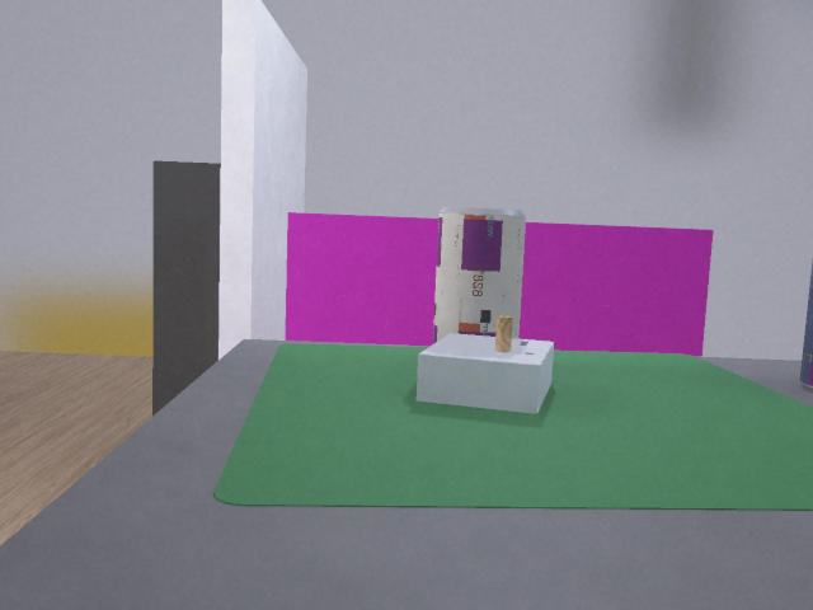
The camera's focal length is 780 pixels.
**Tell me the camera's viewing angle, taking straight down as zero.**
83 deg

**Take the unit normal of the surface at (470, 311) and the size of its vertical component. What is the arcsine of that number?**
0 deg

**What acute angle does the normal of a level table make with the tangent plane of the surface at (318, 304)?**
0 deg

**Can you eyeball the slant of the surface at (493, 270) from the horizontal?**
90 deg

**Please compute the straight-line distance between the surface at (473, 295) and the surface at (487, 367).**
11 cm

